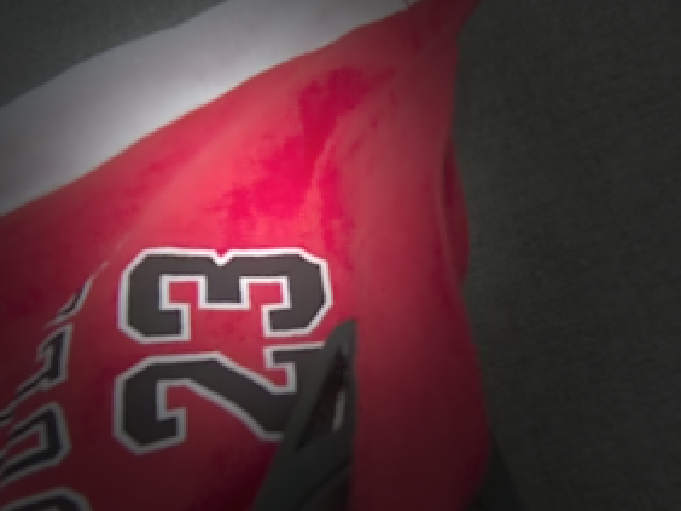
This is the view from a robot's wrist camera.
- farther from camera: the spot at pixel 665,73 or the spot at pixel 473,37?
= spot at pixel 473,37
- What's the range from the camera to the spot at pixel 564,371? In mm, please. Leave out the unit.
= 117
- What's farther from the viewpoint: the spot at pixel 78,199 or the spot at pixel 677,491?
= spot at pixel 78,199
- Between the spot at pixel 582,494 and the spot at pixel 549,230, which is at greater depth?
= spot at pixel 549,230
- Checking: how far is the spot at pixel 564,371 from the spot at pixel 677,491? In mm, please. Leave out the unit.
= 25
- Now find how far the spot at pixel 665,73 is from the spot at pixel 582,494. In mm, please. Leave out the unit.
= 84
